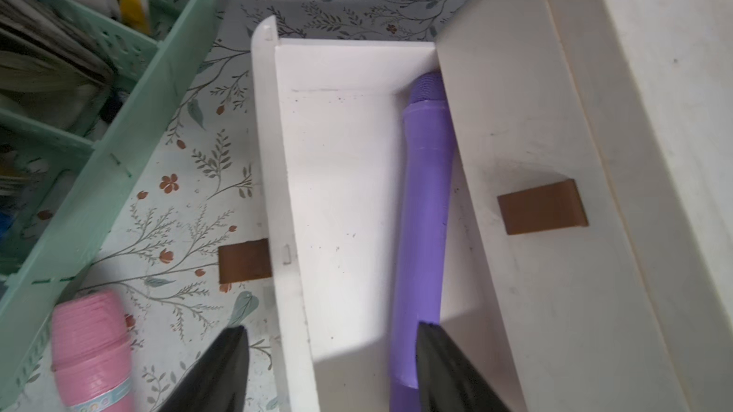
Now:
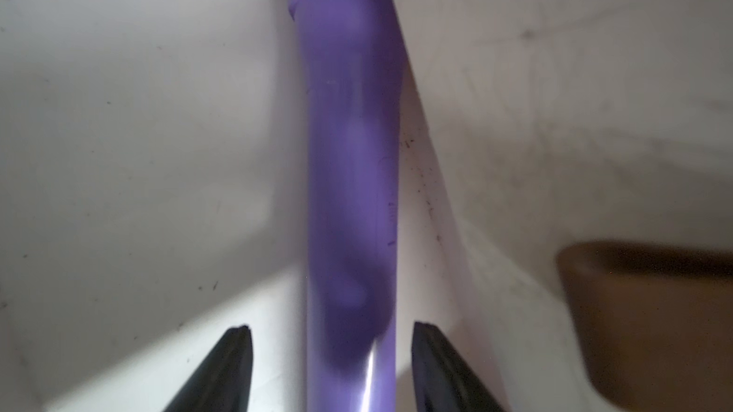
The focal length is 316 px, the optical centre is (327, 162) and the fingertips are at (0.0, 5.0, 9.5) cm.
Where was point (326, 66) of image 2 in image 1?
[418, 143]
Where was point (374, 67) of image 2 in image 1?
[440, 145]
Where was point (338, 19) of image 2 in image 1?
[427, 124]
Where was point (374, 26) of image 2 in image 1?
[443, 128]
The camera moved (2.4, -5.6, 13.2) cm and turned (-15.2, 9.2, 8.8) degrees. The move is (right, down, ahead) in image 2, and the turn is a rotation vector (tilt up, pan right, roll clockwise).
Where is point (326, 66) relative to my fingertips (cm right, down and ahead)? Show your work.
Same point in image 1: (418, 143)
Lens distortion: small
Corrected for the turn = (418, 143) rotated by (15.2, -9.2, -8.8) degrees = (358, 47)
Parallax in x = 358 − 326 = 32 px
Pixels from centre = 358 − 327 = 31 px
Depth = (focal length × move right − pixels from centre × move ahead) ÷ parallax = (316 × 2.4 − 31 × 13.2) ÷ 32 = (758.4 − 409.2) ÷ 32 = 349.2 ÷ 32 = 10.9 cm
Right of the camera ≈ -0.1 cm
Down from the camera ≈ -3.1 cm
From the fingertips = (right, down, depth) − fingertips = (-0.1, -3.1, 10.9) − (0.0, 5.0, 9.5) = (-0.1, -8.1, 1.4) cm
Between the fingers? no
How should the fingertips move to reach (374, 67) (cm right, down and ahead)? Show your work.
Same point in image 1: (440, 145)
Lens distortion: small, but non-square pixels can throw off triangulation
Depth by eye ≈ 10.1 cm
Right of the camera = (x − centre x) × depth ÷ focal length = (374 − 327) × 10.1 ÷ 316 = 1.5 cm
Down from the camera = (y − centre y) × depth ÷ focal length = (67 − 162) × 10.1 ÷ 316 = -3.0 cm
From the fingertips = (right, down, depth) − fingertips = (1.5, -3.0, 10.1) − (0.0, 5.0, 9.5) = (1.5, -8.0, 0.6) cm
Between the fingers? no
